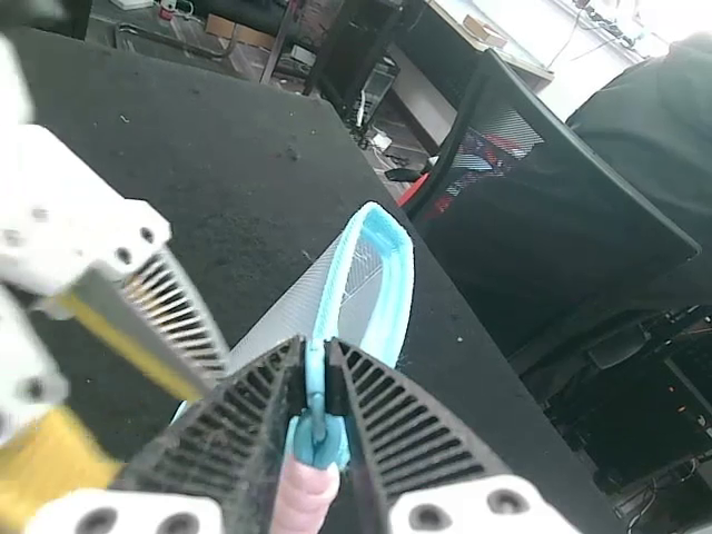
the surface at column 101, row 395 vs the surface at column 485, row 347 nearer	the surface at column 101, row 395
the surface at column 488, row 226 vs the surface at column 423, row 434 nearer	the surface at column 423, row 434
the surface at column 438, row 190 vs the surface at column 31, row 286 nearer	the surface at column 31, row 286
the surface at column 405, row 336 distance from lens	49.3 cm
the surface at column 488, row 226 to the surface at column 31, row 286 straight line	76.0 cm
dist the surface at column 101, row 395 to the surface at column 485, row 347	37.5 cm
